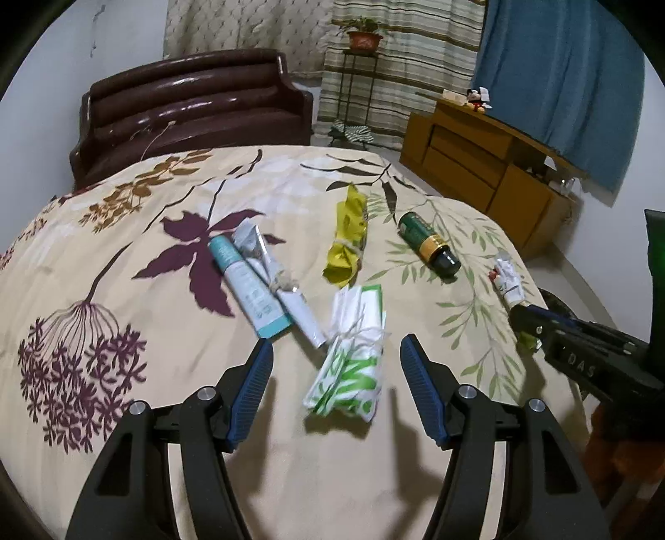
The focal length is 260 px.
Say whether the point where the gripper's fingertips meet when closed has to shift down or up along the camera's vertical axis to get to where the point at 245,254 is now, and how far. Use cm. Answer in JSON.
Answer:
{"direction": "up", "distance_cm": 5.3}

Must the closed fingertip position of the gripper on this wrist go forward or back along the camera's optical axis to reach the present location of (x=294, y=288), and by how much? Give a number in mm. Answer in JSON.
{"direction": "forward", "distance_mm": 33}

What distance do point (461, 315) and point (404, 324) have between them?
5.1 centimetres

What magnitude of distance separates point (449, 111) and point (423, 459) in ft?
6.133

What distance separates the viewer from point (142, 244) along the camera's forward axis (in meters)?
0.186

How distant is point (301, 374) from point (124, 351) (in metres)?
0.120

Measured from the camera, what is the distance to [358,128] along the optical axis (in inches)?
78.42

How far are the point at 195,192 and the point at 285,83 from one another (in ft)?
7.335

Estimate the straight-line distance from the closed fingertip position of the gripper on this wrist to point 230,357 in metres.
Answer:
0.063

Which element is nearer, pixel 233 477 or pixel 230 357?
pixel 233 477

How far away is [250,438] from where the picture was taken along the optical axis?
105mm

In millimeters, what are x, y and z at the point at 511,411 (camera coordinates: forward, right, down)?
(63, 60, 45)

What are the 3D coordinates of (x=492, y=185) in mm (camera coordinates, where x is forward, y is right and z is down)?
(1245, 934, -563)

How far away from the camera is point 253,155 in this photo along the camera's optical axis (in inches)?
14.98

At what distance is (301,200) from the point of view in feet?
0.840

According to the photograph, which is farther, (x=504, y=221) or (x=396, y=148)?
(x=396, y=148)

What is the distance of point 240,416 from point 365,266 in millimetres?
151

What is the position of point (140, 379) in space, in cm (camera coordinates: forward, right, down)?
(11.1, -11.8, 6.0)

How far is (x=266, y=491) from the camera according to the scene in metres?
0.087

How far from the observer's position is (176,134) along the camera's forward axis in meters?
1.291

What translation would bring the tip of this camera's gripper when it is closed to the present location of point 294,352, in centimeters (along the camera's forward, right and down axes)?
(1.3, -2.4, 0.8)

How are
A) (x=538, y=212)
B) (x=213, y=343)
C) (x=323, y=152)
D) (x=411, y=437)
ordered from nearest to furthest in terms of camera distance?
(x=411, y=437)
(x=213, y=343)
(x=323, y=152)
(x=538, y=212)

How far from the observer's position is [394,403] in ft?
0.423

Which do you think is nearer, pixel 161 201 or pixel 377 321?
pixel 377 321

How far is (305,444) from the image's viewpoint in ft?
0.355

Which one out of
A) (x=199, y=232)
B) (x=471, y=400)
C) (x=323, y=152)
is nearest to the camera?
(x=471, y=400)

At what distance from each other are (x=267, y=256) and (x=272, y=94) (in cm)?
236.2
